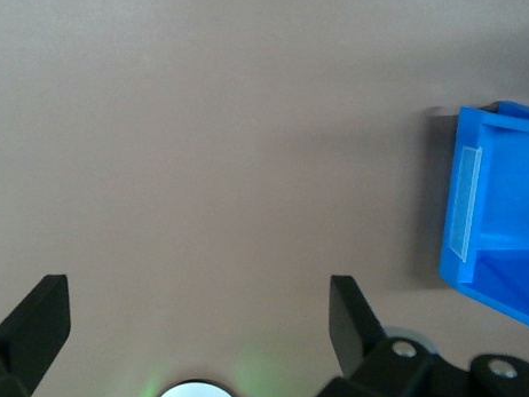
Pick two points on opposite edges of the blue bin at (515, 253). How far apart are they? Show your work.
True span ~ 26.7 cm
Edges: (515, 103), (515, 318)
Apparent span = 318 - 103 = 215 px
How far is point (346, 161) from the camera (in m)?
0.610
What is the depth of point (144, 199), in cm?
63.1
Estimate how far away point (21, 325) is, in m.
0.118
